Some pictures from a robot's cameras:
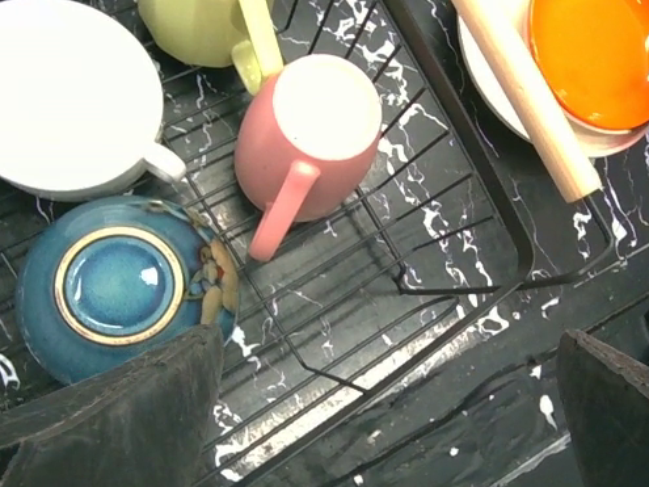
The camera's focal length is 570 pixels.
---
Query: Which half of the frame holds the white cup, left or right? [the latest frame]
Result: left
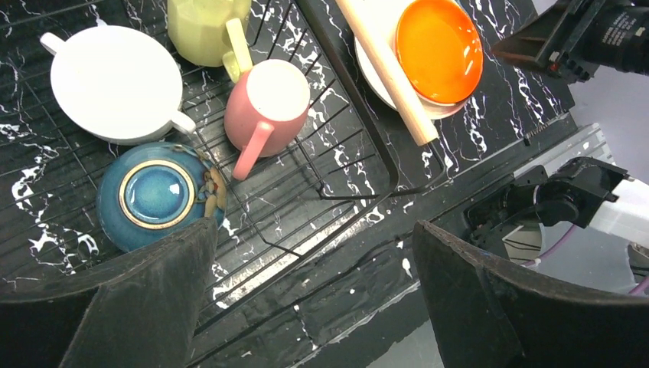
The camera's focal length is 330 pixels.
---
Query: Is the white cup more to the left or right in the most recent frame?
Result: left
